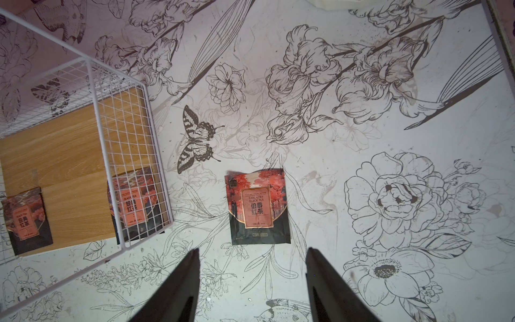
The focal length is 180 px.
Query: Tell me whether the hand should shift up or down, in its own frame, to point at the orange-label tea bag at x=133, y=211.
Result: Down
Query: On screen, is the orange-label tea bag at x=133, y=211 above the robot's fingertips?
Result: Yes
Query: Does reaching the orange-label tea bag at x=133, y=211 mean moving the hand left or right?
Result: Left
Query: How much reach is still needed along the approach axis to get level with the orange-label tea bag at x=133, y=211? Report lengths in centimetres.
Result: Approximately 13.2 centimetres
